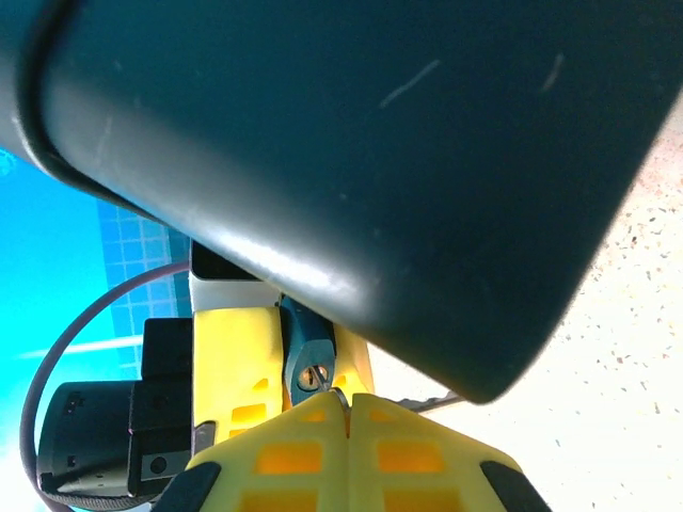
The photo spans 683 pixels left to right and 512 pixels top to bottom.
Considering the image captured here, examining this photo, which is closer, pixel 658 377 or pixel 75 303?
pixel 658 377

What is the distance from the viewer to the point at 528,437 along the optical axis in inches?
9.30

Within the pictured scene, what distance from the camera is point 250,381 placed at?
0.113 meters

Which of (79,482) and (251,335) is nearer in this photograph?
(251,335)

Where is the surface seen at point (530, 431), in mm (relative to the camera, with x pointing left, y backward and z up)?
(-106, -233, -96)

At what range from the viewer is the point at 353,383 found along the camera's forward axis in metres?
0.122

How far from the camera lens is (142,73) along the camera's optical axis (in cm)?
4.9

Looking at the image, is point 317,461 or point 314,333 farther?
point 314,333

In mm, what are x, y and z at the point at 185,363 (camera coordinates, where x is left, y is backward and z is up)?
(66, -174, -43)

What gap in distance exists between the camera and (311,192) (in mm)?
44

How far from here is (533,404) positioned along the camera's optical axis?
0.230 metres

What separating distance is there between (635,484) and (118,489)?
0.246 meters

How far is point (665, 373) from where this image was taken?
5.91 inches

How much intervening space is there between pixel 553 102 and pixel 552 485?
0.244 m

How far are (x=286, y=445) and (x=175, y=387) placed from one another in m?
0.118

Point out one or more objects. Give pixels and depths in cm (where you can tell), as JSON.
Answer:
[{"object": "padlock", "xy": [306, 357], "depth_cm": 10.8}, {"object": "thin metal key", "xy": [342, 397]}]

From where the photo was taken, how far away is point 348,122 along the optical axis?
4.2 cm

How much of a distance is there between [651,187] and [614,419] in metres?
0.098
